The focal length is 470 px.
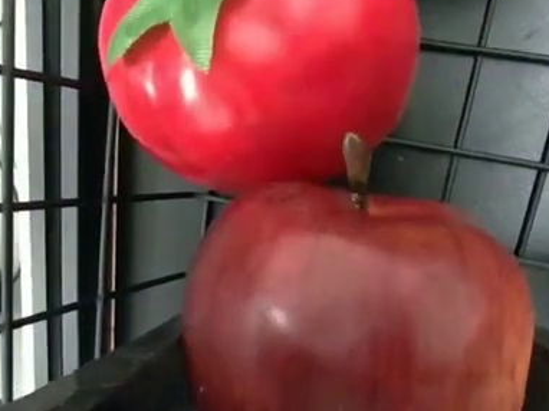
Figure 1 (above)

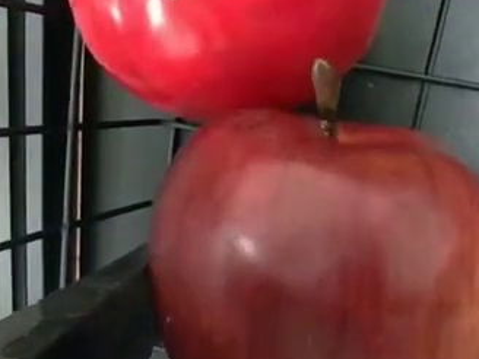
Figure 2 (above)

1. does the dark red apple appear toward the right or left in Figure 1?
Right
